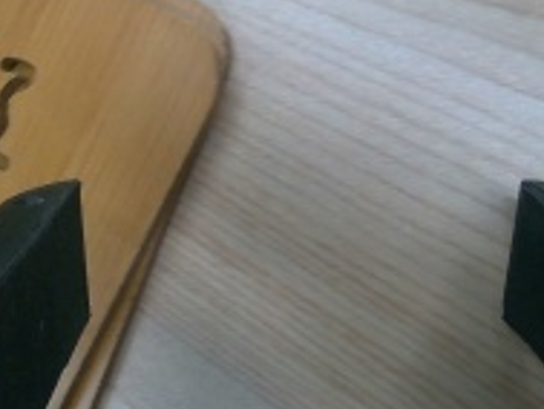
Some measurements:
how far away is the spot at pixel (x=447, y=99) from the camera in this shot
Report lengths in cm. 11.3 centimetres from the camera.
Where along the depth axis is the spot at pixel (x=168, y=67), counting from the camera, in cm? About 12.0 centimetres from the camera.
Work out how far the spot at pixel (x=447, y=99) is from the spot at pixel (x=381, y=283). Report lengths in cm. Roughly 3.5 centimetres in a straight line.
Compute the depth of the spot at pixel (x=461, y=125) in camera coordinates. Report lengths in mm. About 112 millimetres.
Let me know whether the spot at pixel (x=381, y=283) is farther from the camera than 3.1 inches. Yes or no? yes
